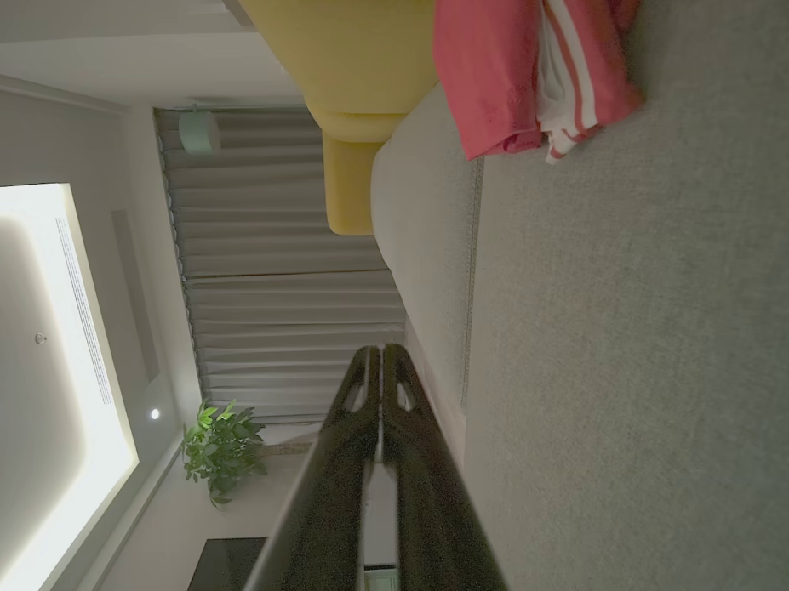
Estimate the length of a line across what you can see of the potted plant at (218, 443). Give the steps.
Physical size ~ 58.6 cm
Edges: (198, 417), (244, 476)
Size in the image = sqrt((244 - 198)**2 + (476 - 417)**2) = 75 px
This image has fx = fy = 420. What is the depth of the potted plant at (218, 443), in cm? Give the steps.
Distance from the camera = focal length * physical size / size in the image = 420 * 58.6 / 75 = 328.2 cm
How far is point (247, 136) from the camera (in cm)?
325.2
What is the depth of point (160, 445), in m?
3.430
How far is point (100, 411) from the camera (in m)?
2.632
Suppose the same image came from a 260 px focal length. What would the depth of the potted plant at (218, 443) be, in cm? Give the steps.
Distance from the camera = focal length * physical size / size in the image = 260 * 58.6 / 75 = 203.1 cm
